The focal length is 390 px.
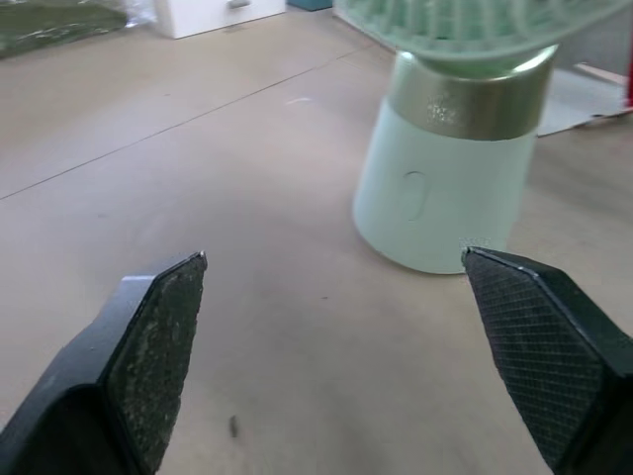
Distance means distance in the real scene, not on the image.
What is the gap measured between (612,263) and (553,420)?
154mm

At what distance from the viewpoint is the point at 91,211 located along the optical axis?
0.618 ft

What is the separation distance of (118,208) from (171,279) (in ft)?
0.439

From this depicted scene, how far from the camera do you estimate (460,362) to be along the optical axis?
0.140 m

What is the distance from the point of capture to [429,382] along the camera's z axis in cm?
13.4

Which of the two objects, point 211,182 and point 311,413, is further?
point 211,182

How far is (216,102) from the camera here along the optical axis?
28.0cm

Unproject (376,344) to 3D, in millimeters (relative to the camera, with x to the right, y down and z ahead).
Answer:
(22, 41, 145)

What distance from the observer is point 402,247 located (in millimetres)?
175

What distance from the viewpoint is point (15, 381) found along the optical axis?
0.118 meters

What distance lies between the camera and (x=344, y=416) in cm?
12.5

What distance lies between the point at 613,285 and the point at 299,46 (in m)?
0.328

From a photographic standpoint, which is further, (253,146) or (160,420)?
(253,146)

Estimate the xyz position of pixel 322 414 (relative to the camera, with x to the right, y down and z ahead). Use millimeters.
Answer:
(1, 58, 126)

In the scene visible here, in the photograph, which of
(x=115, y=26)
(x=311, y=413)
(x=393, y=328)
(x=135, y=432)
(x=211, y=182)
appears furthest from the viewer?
(x=115, y=26)

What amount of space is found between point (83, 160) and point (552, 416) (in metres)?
0.242

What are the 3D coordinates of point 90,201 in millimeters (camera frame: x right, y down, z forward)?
(-114, -17, 194)

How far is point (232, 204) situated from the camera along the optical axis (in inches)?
7.81

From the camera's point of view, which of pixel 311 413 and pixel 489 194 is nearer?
pixel 311 413

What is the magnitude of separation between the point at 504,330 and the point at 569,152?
0.751ft

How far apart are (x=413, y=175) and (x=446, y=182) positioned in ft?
0.044

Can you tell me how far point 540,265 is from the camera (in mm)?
78

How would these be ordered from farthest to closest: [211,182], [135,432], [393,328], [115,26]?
[115,26], [211,182], [393,328], [135,432]
